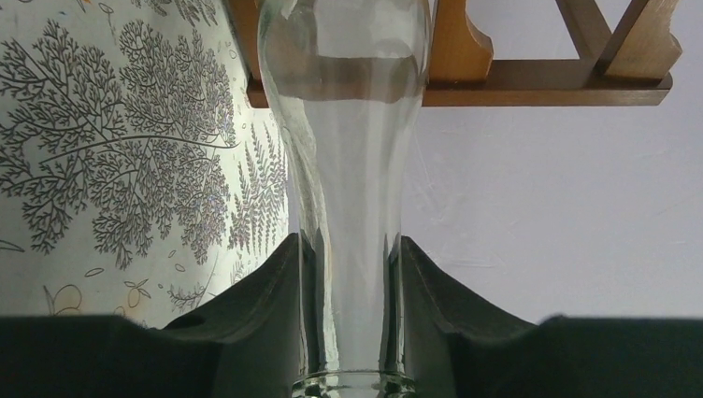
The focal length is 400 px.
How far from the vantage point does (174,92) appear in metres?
0.168

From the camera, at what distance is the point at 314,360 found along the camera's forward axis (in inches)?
4.79

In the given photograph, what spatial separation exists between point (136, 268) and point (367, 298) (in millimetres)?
83

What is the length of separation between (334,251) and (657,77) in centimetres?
25.1

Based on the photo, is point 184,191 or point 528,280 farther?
point 528,280

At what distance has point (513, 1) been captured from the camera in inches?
17.35

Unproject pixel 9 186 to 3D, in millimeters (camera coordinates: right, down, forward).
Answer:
(-79, -3, 93)

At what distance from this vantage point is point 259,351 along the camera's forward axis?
72 millimetres

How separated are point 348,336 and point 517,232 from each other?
38.6 cm

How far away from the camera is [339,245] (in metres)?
0.125

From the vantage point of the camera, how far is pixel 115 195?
5.16 inches

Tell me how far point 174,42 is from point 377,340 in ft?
0.471

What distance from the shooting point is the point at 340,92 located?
12.6 centimetres

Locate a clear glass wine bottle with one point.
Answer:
(346, 134)

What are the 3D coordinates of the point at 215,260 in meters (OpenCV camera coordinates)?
(-0.072, 0.032, 0.213)

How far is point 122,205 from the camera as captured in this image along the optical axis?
135 millimetres

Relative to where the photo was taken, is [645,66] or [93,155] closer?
[93,155]

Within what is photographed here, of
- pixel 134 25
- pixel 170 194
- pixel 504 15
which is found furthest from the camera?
pixel 504 15
